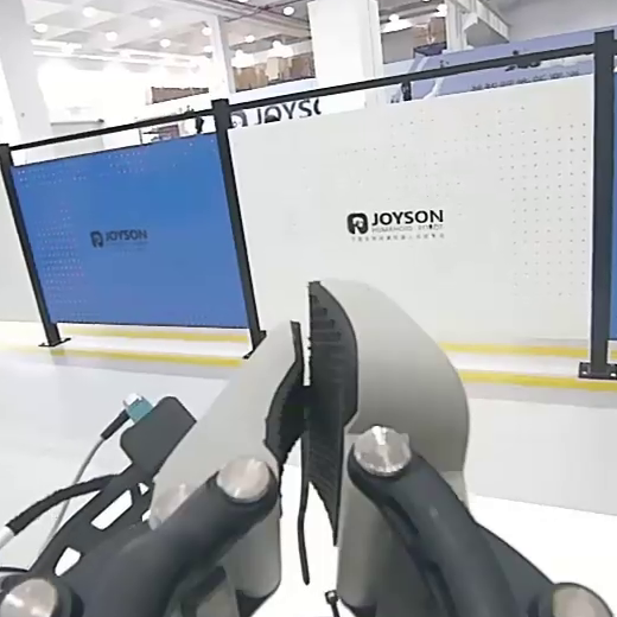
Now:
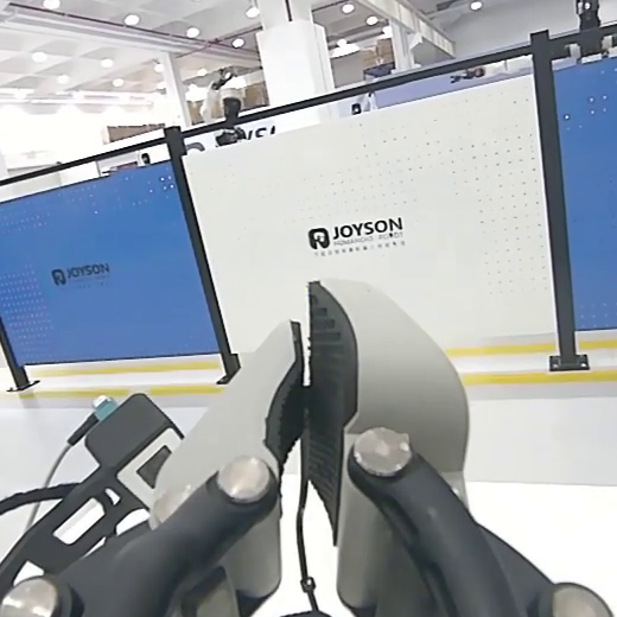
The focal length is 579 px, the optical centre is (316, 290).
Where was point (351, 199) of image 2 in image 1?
[393, 187]
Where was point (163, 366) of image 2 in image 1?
[191, 335]
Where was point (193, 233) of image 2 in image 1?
[233, 207]
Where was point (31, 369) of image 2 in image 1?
[63, 327]
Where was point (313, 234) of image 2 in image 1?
[352, 218]
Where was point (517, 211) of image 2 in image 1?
[561, 213]
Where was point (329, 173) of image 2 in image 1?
[372, 157]
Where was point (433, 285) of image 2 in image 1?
[467, 279]
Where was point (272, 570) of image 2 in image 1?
on the gripper
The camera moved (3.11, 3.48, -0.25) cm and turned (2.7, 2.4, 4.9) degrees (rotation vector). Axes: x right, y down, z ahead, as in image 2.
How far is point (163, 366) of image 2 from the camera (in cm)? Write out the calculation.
In image 1: (191, 335)
Lens distortion: small
With the camera's turn undone = (191, 335) rotated by (-2.7, -2.4, -4.9) degrees = (170, 375)
Parallax in y = 375 - 366 = 9 px, too small to triangulate
Estimated depth: about 314.0 cm
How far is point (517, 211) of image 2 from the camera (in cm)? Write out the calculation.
In image 1: (561, 213)
Lens distortion: too large to triangulate
Estimated depth: about 209.5 cm
